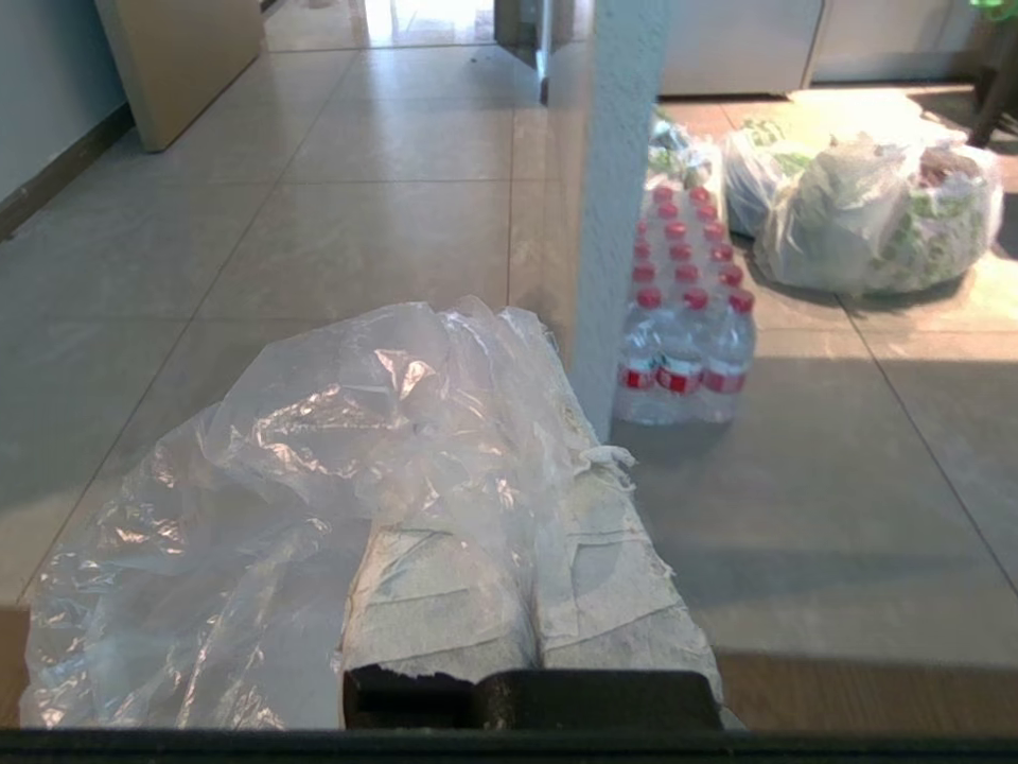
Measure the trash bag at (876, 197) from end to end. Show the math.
Actual size ≈ 26.9 cm
Edges: (874, 138), (881, 293)
Size in pixels = sqrt((881 - 874)^2 + (293 - 138)^2) = 155 px
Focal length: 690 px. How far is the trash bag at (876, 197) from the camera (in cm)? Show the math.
Distance = focal length * actual size / size in pixels = 690 * 26.9 / 155 = 119.7 cm
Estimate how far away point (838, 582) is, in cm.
83.0
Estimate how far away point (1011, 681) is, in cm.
72.9
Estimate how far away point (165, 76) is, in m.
1.977
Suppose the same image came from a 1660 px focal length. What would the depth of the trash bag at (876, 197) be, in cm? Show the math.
Distance = focal length * actual size / size in pixels = 1660 * 26.9 / 155 = 288.1 cm
